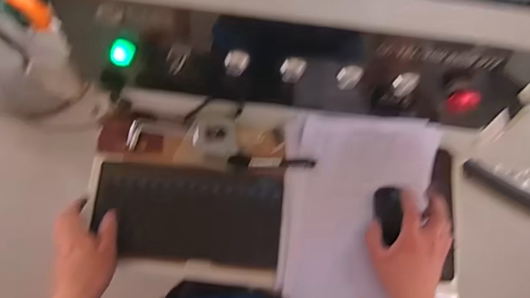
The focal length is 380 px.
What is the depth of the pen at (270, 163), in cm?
58.9
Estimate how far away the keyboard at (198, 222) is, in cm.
58.0
